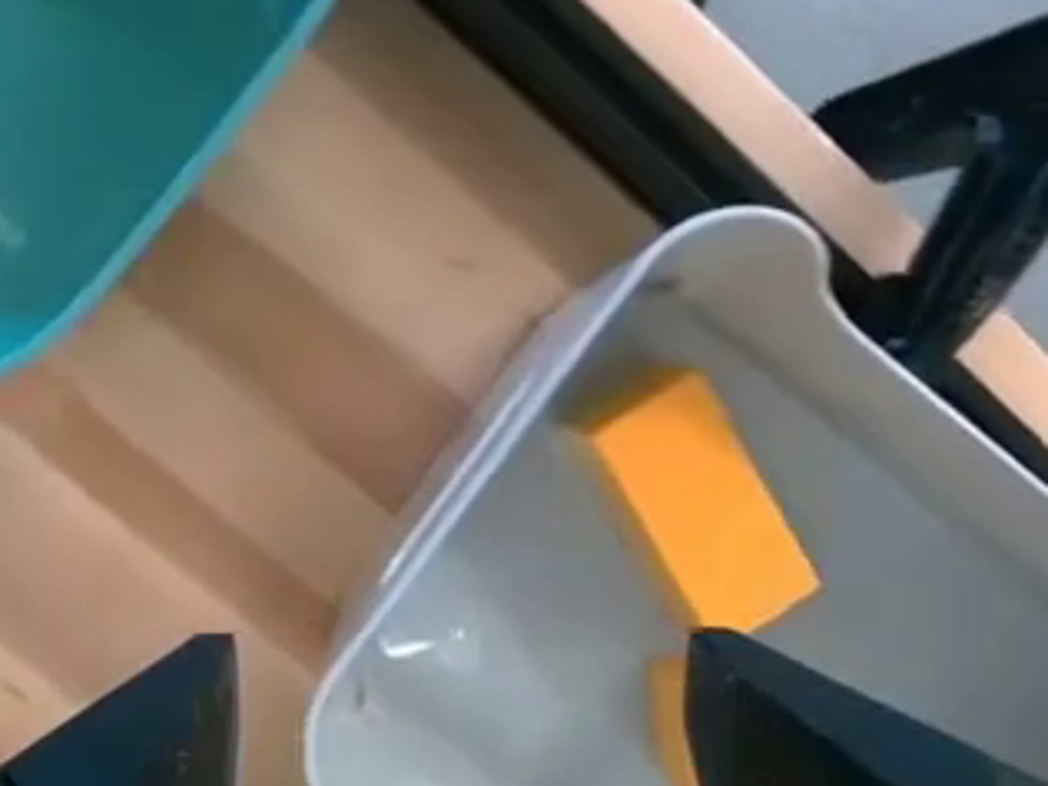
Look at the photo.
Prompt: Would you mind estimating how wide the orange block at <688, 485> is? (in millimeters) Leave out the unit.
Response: 31

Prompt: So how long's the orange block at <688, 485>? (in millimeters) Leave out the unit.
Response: 61

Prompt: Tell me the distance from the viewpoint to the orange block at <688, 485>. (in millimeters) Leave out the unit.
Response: 245

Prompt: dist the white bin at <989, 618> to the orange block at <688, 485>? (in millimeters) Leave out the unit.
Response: 110

